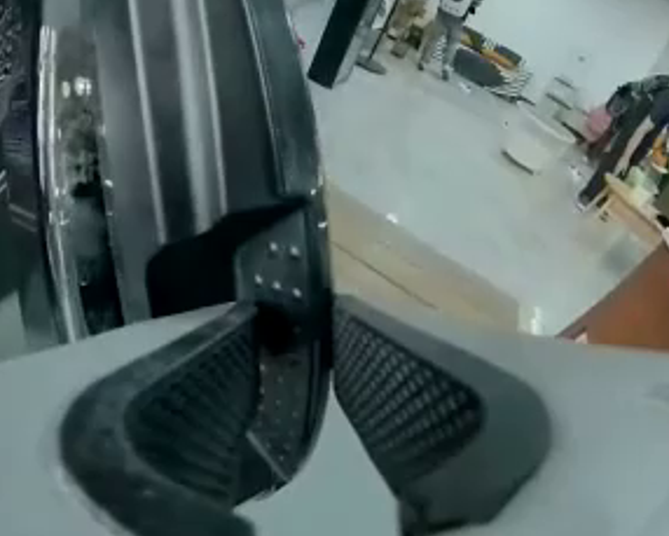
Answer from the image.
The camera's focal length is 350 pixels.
Distance of the surface at [539, 319] from the lens? Give it in cm. Just the number. 167
When you look at this photo, can you tell me which of the two, the surface at [494, 193] or the surface at [387, 265], is positioned farther away from the camera that took it? surface at [494, 193]
depth of the surface at [426, 279]
Give it in cm. Just the number. 132
